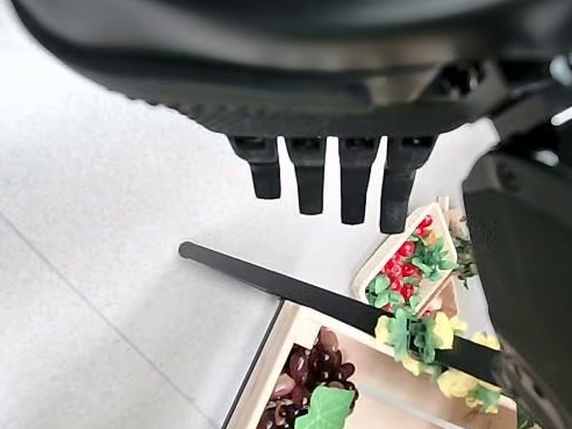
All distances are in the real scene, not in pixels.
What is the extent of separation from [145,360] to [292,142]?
2.244ft

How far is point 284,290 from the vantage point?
17.62 inches

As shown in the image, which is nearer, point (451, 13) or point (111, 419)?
point (451, 13)

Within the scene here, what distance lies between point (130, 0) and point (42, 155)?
1.984 ft

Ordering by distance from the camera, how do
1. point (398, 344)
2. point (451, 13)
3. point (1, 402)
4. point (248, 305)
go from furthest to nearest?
point (248, 305) → point (1, 402) → point (398, 344) → point (451, 13)

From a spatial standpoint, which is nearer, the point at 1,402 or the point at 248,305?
the point at 1,402

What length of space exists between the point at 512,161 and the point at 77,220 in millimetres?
640

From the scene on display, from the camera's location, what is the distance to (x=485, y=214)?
73 millimetres

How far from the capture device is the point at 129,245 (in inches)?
25.22

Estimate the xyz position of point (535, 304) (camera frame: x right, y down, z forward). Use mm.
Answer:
(53, 19, 69)

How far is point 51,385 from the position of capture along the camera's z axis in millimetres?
585

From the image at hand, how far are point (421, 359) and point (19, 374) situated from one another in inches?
23.18

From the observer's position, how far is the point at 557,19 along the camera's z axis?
0.143ft

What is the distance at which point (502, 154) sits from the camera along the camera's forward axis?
0.211 feet

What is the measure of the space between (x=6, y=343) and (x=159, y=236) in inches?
10.29

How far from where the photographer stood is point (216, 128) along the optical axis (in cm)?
8.7

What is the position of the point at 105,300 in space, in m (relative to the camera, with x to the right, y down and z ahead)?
(-0.299, 0.145, 0.625)

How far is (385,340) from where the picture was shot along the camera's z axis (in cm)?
31.8

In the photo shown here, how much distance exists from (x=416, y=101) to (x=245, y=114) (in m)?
0.034

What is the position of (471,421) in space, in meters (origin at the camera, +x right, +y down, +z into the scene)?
(0.253, 0.282, 0.434)

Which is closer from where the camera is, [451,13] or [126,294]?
[451,13]

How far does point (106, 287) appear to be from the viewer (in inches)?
24.59

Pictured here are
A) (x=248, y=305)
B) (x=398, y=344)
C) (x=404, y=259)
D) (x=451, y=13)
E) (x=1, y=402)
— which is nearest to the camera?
(x=451, y=13)
